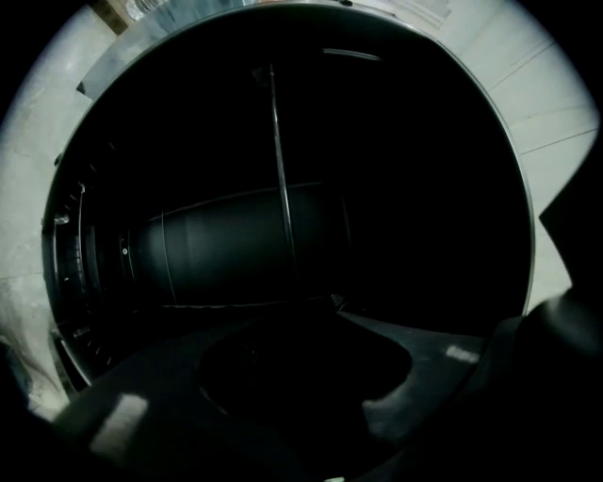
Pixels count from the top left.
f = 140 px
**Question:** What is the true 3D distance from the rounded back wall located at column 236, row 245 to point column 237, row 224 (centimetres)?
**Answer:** 4.8 centimetres

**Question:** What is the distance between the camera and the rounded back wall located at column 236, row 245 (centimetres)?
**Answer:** 30.7 centimetres

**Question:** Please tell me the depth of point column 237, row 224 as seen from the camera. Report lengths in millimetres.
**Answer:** 307 millimetres

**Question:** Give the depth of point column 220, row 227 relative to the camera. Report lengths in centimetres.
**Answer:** 30.5 centimetres

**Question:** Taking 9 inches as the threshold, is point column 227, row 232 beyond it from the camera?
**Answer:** Yes

